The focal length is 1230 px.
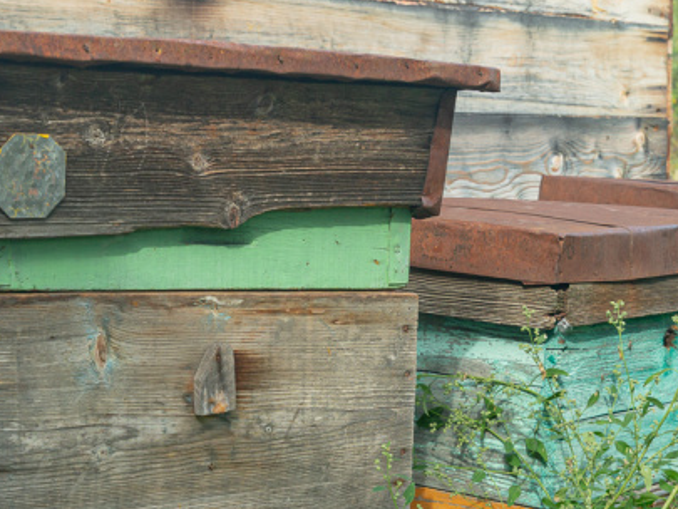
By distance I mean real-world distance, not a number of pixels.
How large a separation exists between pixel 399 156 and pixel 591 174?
2.16 meters

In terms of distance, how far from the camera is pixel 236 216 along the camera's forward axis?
2055mm

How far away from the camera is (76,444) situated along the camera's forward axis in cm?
191

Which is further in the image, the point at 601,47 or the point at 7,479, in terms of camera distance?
the point at 601,47

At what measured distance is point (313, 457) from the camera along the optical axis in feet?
7.16

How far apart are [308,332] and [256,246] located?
0.58ft

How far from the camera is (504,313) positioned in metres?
2.60

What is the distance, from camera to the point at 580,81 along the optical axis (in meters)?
4.21

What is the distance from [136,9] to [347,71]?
4.28 feet

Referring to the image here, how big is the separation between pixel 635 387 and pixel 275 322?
3.11 feet

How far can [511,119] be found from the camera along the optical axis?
13.1 feet

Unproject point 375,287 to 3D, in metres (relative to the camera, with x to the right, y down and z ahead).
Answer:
(0.07, 0.06, 2.30)

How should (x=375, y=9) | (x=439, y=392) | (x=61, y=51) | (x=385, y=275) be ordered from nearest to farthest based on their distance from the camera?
(x=61, y=51)
(x=385, y=275)
(x=439, y=392)
(x=375, y=9)

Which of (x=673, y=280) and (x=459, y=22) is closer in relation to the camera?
(x=673, y=280)

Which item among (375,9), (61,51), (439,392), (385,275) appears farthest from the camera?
(375,9)

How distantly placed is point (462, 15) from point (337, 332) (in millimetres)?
1959

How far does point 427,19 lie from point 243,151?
6.22 ft

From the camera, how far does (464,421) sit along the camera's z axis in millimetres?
2566

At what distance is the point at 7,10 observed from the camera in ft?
9.88

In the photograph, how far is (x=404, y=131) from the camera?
225 centimetres

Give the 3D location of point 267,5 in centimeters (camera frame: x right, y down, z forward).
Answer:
(-19, -68, 346)

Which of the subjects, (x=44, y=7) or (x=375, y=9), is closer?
(x=44, y=7)

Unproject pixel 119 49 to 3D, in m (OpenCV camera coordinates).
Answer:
(-0.31, -0.29, 1.81)
